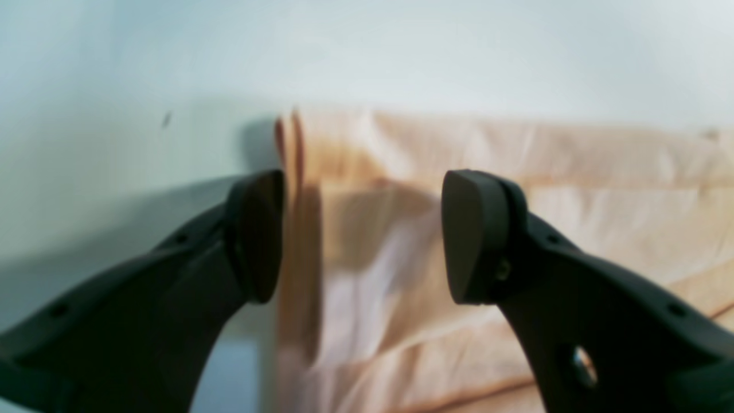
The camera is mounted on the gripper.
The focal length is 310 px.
| distant one of the spot at pixel [203, 392], the spot at pixel [675, 369] | the spot at pixel [203, 392] |
| distant one of the spot at pixel [560, 53], the spot at pixel [549, 267] | the spot at pixel [560, 53] |
| distant one of the spot at pixel [645, 21], the spot at pixel [523, 94] | the spot at pixel [645, 21] |
| the spot at pixel [504, 104] observed depth | 14.0 cm |
| Euclidean the spot at pixel [560, 53]–the spot at pixel [203, 392] | 20.8 cm |
